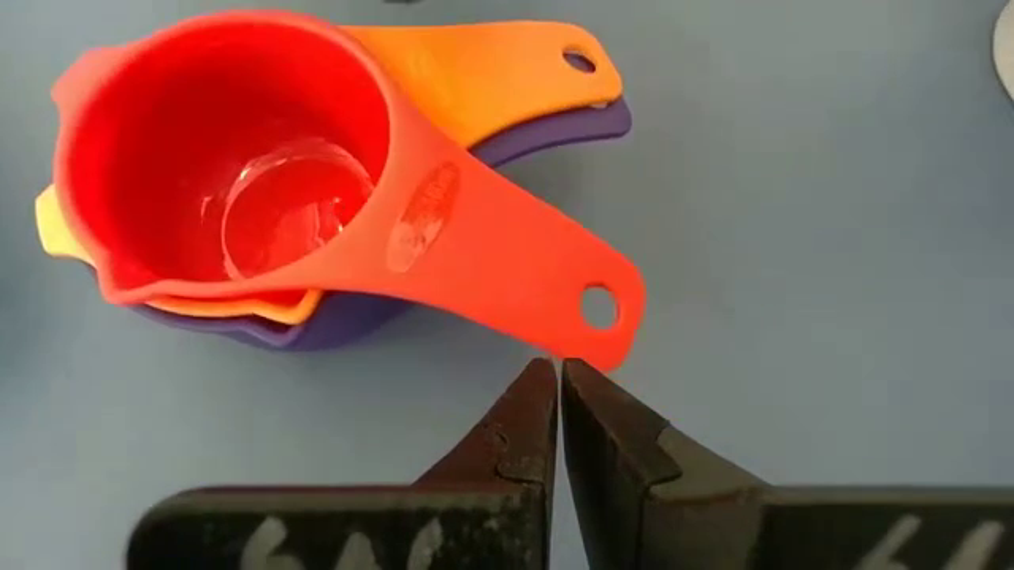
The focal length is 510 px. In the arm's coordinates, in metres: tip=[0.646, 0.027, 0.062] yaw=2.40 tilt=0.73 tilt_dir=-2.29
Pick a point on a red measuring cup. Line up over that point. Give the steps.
Red measuring cup: at (224, 159)
Going straight down, the gripper lands at: (548, 414)
Gap right in the image: about -0.091 m
Gap up in the image: about 0.066 m
Image right, in the arm's axes = (cos(yaw), sin(yaw)) = (cos(2.40), sin(2.40)) = (-0.737, 0.675)
Image up, in the arm's axes = (-sin(yaw), cos(yaw)) = (-0.675, -0.737)
Move = gap right * image right + gap up * image up = -0.091 * (-0.737, 0.675) + 0.066 * (-0.675, -0.737) = (0.023, -0.110) m
Target = tip + move = (0.646, 0.027) + (0.023, -0.110) = (0.669, -0.083) m
Length of the move = sqrt(0.023^2 + (-0.110)^2) = 0.112 m
Lined up before moving (within 0.02 m)? 0.112 >= 0.02, so no
